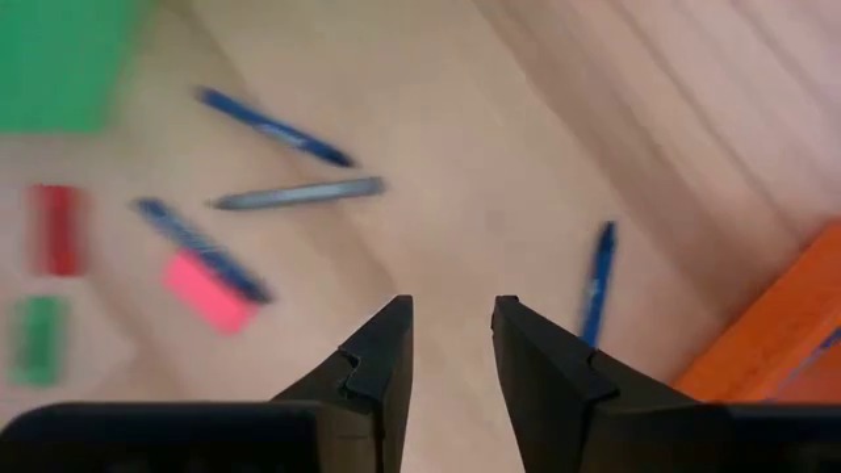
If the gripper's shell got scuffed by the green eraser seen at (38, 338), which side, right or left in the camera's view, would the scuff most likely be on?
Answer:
left
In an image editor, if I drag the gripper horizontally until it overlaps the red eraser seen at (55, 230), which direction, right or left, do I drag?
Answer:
left
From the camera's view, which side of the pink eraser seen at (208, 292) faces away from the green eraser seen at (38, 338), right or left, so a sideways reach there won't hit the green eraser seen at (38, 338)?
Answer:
right
